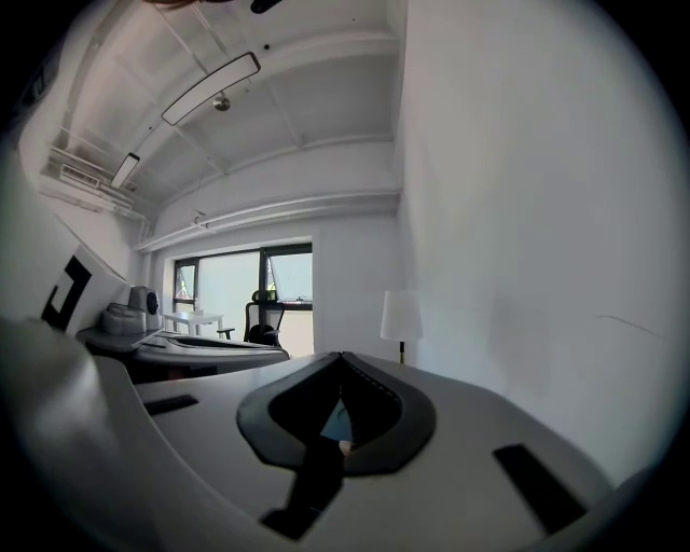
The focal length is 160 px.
Input: ok so the spot at pixel (421, 261) and the spot at pixel (311, 346), which one is further away from the camera in this shot
Format: JSON
Output: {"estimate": "spot at pixel (311, 346)"}
Input: Quick one: depth of the spot at pixel (238, 284)? (in cm) Format: JSON
Output: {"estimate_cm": 243}
Input: Is the separation between the spot at pixel (318, 306) and the camera under 90 centimetres? Format: JSON
Output: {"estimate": false}
